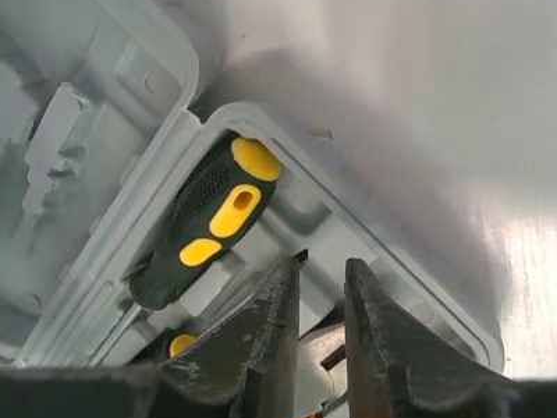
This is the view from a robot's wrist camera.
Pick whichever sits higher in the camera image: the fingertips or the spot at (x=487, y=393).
In the camera image, the fingertips appear higher than the spot at (x=487, y=393).
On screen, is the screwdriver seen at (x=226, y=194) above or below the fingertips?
In the image, the screwdriver seen at (x=226, y=194) is above the fingertips.
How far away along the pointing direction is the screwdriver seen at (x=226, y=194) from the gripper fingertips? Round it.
It's 3 cm.
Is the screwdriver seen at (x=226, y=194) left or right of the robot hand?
From what I can see, left.
